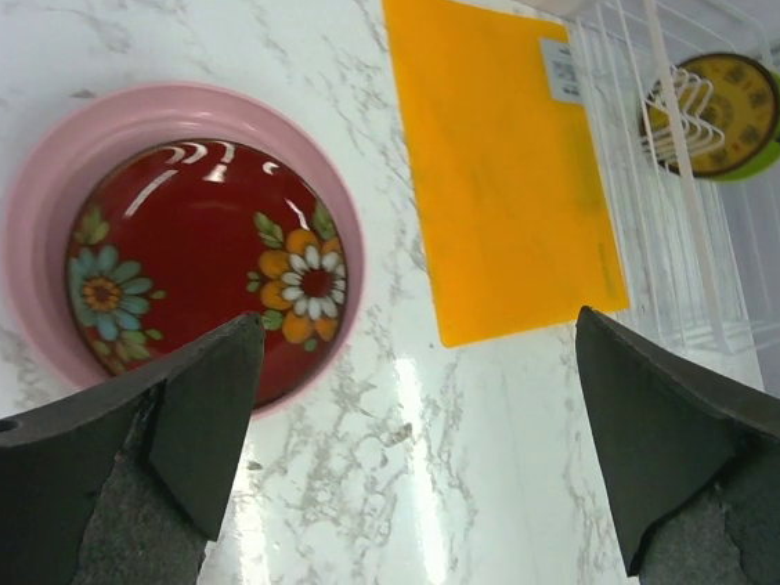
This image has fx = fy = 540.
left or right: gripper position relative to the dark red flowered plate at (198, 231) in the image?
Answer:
right
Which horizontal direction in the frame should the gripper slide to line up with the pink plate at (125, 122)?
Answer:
left
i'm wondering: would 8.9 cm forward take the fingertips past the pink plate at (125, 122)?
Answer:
no
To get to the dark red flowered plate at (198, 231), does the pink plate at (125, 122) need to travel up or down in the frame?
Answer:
down
